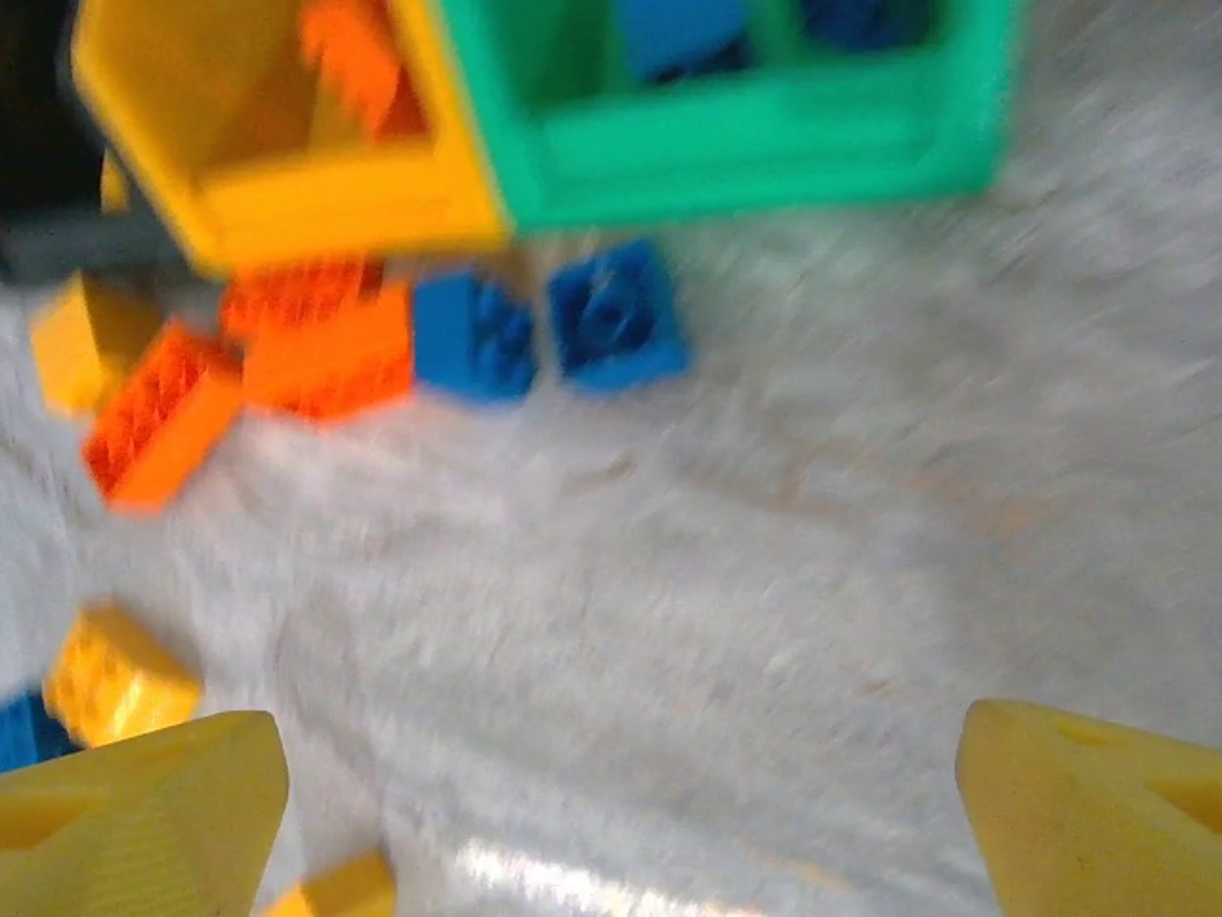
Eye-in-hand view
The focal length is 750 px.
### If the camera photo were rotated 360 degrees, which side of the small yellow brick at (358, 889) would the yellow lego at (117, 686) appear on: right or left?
Left.

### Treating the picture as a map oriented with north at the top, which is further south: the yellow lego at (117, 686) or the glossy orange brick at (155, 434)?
The yellow lego.

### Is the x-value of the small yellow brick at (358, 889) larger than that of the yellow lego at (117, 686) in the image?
Yes.

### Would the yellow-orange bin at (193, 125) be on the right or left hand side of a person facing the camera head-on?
Right.

